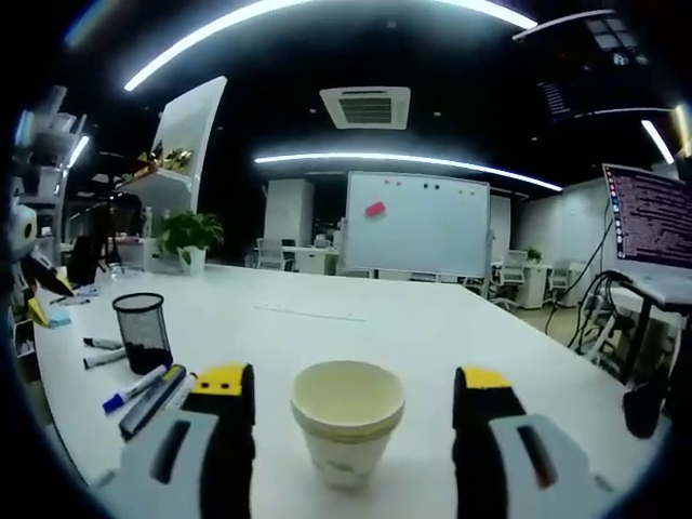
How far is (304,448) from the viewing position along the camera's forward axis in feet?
0.494

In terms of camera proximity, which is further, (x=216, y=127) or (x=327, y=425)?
(x=216, y=127)

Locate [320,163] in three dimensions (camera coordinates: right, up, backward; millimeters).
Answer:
(-838, 2300, -5076)

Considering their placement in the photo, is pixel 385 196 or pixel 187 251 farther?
pixel 385 196

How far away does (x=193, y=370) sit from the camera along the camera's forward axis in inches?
9.08

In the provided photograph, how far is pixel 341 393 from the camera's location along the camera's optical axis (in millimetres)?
122

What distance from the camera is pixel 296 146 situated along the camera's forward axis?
12.333 ft

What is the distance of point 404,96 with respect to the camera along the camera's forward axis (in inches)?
75.41

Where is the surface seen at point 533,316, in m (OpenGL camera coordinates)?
(2.847, -0.905, -2.738)

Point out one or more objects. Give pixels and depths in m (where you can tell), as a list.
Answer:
- holder (143, 332)
- stacked cups (347, 423): 0.092 m

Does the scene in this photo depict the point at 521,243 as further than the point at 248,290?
Yes

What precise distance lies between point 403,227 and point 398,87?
65.10 inches

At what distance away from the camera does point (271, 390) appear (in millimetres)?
234

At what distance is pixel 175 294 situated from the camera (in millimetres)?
546

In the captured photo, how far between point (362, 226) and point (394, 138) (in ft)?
9.105

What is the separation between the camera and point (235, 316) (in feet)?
1.535

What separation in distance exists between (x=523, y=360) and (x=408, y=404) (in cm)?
24.5

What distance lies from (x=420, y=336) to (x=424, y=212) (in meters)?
0.992
